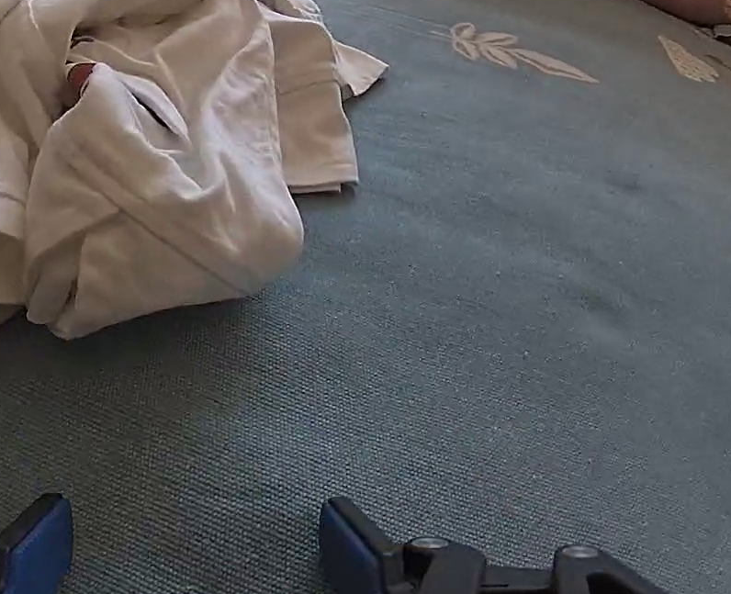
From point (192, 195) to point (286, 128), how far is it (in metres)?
0.112

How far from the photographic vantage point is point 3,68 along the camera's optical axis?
185 millimetres

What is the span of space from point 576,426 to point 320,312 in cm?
9.2

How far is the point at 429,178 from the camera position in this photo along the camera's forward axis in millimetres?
307

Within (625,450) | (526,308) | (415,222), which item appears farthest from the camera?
(415,222)

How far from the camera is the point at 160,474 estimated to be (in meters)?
0.165

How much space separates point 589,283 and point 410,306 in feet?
0.285

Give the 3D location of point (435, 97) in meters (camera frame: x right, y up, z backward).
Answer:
(0.044, 0.114, -0.385)

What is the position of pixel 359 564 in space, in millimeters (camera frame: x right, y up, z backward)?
(0, -44, -108)

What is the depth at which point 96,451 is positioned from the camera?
0.540ft

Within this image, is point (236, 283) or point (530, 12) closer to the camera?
point (236, 283)

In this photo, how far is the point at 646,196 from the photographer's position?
0.352 m

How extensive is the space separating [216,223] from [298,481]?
0.071m

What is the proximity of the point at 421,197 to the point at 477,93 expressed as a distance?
0.479 ft

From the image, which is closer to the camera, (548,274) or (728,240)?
(548,274)

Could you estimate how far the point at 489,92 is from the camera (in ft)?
1.340

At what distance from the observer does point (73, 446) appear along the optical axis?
16.4cm

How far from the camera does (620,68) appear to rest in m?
0.536

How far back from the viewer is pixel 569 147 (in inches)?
14.71

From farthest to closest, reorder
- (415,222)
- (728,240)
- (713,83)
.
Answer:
(713,83) → (728,240) → (415,222)

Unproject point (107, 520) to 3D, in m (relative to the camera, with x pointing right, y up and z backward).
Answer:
(-0.061, -0.055, -0.152)

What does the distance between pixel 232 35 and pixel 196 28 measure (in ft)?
0.047

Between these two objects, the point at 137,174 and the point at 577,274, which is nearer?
the point at 137,174
